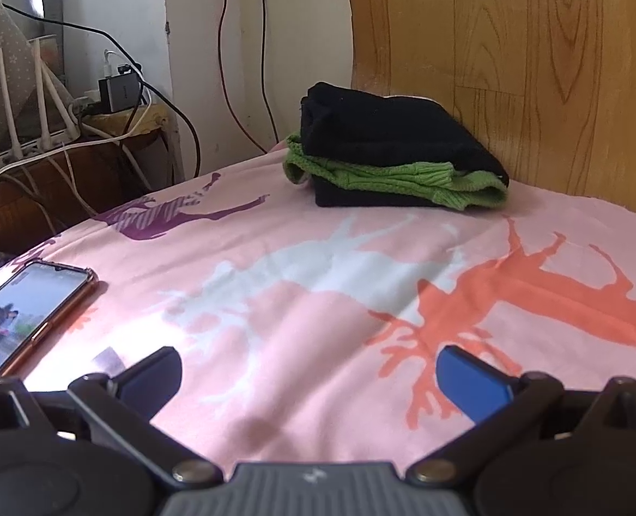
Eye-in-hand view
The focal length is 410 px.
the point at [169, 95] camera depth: 20.5 inches.
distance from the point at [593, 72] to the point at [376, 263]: 13.3 inches.
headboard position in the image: [577, 18]
